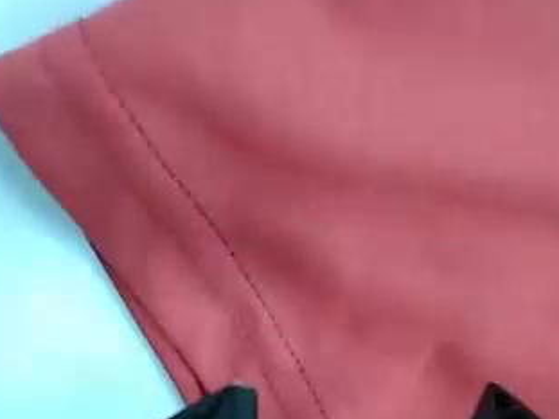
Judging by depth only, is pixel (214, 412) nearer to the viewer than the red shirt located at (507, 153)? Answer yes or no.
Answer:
Yes
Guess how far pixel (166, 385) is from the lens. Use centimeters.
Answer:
17.1 centimeters, roughly.
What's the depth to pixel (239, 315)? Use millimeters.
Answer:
Its depth is about 164 millimeters.
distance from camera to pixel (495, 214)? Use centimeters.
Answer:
Close to 15.6 centimeters.
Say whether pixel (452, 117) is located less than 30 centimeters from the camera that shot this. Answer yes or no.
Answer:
Yes
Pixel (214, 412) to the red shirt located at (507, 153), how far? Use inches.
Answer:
Somewhere around 2.8 inches.
